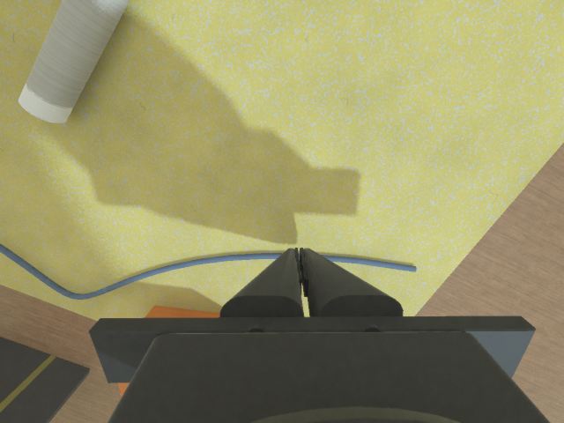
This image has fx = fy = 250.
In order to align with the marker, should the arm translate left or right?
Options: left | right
left
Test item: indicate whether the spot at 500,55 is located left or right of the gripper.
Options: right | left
right
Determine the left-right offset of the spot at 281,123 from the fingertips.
0.9 centimetres left
